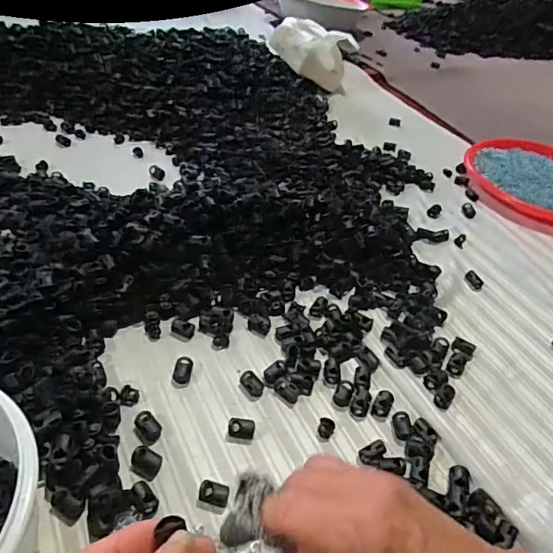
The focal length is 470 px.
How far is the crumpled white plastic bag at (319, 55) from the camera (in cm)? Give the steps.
Edges: (269, 36), (344, 74)
Actual size: about 15.2 cm
Size in pixels = sqrt((344 - 269)^2 + (74 - 36)^2) = 84 px
Depth = focal length * actual size / size in pixels = 470 * 15.2 / 84 = 85.0 cm
